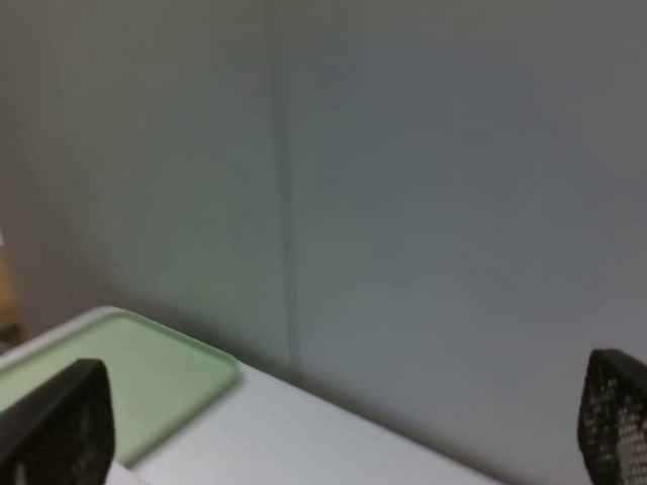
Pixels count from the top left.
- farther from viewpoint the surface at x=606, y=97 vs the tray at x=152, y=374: The tray at x=152, y=374
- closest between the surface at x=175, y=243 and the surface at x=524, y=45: The surface at x=524, y=45
